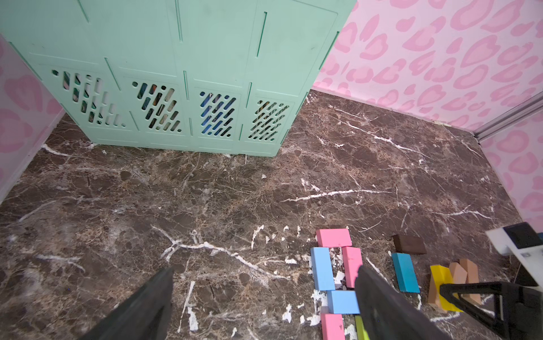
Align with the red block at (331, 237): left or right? From what I can see, right.
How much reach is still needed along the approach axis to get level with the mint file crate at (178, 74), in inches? 7.6 in forward.
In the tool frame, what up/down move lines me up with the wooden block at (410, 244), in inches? Shift 8.3 in down.
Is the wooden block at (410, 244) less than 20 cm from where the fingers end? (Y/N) N
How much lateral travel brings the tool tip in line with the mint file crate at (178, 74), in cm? Best guess: 10.6 cm left.
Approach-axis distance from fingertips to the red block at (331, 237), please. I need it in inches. 7.5 in along the approach axis.
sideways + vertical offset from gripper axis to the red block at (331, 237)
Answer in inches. Move the gripper 4.6 in right and 6.6 in down.
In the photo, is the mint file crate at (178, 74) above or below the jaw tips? In the photo, the mint file crate at (178, 74) is above the jaw tips.
